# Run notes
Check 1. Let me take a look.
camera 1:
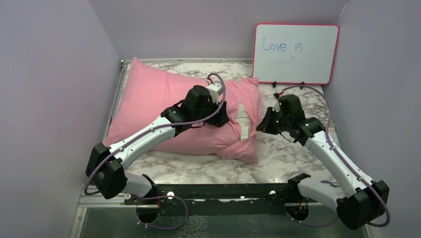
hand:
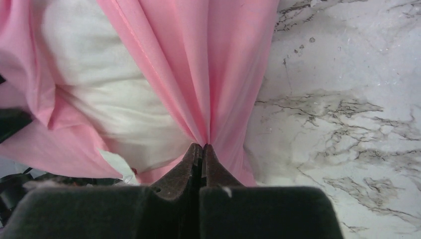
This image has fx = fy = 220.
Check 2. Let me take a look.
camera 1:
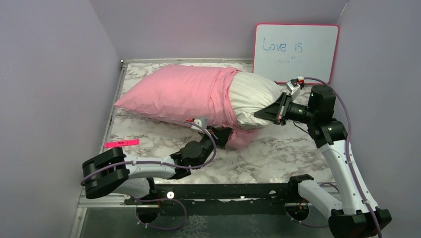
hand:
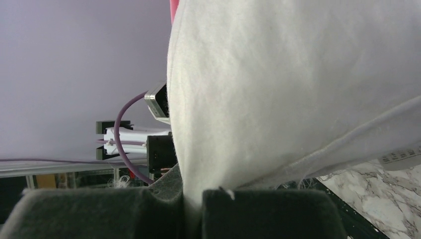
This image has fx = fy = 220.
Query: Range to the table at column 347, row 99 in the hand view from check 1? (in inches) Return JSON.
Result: {"value_in": 9.1}
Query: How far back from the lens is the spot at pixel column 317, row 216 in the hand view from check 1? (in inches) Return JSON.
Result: {"value_in": 1.2}
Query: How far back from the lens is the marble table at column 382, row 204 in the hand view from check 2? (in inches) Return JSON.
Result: {"value_in": 12.8}
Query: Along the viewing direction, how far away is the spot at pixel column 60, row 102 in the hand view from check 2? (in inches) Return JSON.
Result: {"value_in": 29.0}
